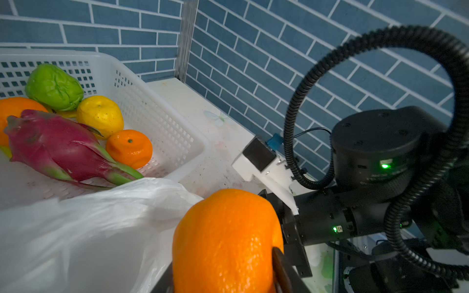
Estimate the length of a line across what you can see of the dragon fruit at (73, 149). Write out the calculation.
Physical size: about 8.5 cm
Opposite edges: (62, 180), (83, 125)
Size in pixels = sqrt((83 - 62)^2 + (180 - 125)^2) = 59 px
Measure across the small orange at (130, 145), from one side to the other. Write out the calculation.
Physical size: about 6.2 cm
Opposite edges: (123, 163), (137, 131)
Size in pixels = sqrt((137 - 123)^2 + (163 - 131)^2) = 35 px
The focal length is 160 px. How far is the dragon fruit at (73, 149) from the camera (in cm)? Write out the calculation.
Distance = focal length * physical size / size in pixels = 160 * 8.5 / 59 = 23.1 cm
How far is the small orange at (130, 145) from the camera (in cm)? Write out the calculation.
Distance = focal length * physical size / size in pixels = 160 * 6.2 / 35 = 28.3 cm
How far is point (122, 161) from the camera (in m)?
0.291
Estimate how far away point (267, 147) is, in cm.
16.1
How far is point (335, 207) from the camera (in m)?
0.164
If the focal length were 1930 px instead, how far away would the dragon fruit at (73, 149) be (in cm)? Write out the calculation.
Distance = focal length * physical size / size in pixels = 1930 * 8.5 / 59 = 278.1 cm
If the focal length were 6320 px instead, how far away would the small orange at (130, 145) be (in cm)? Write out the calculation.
Distance = focal length * physical size / size in pixels = 6320 * 6.2 / 35 = 1119.5 cm
